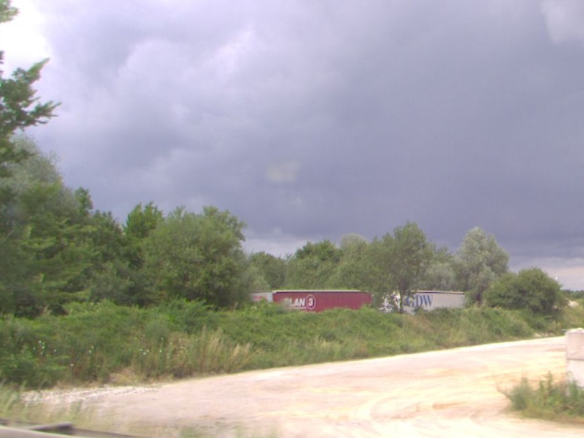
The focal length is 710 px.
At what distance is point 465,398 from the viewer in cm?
2474

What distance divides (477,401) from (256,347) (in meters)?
22.4

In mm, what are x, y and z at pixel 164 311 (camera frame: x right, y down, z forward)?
(-7180, 5334, 43472)

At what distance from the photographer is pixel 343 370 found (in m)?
37.9

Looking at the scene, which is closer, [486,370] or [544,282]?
[486,370]

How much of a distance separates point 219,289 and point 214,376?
1517cm

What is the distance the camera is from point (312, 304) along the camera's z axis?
6219 centimetres

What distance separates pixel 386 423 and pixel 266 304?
33566 mm

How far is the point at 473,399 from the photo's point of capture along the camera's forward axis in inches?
947

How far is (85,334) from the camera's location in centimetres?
3772

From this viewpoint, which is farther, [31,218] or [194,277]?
[194,277]

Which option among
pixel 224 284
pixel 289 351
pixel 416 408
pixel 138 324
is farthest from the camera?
pixel 224 284

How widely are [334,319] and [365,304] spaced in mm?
11431

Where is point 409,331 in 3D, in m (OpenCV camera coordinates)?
(9.30, 8.59, 55.74)

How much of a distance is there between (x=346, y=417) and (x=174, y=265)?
3297 centimetres

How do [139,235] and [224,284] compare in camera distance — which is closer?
[224,284]

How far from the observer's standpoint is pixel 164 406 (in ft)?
83.1

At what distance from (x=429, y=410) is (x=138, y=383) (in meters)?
18.7

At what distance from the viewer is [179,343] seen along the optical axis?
4074cm

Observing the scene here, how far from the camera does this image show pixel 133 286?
53404 mm

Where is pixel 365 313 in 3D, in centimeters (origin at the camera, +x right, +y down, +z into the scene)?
(566, 699, 5473)

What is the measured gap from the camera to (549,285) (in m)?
74.7

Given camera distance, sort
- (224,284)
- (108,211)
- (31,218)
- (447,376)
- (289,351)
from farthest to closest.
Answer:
(108,211) → (224,284) → (289,351) → (447,376) → (31,218)
